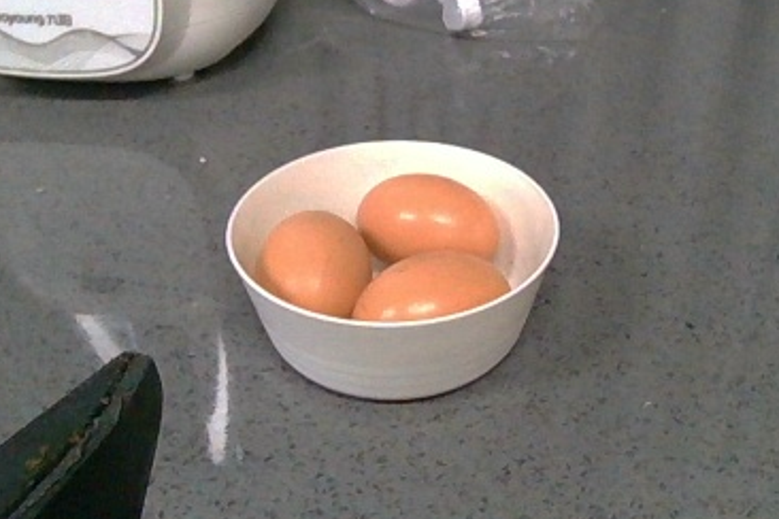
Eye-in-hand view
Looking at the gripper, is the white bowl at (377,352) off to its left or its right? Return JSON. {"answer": "left"}
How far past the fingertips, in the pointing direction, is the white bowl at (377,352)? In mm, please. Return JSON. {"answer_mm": 133}
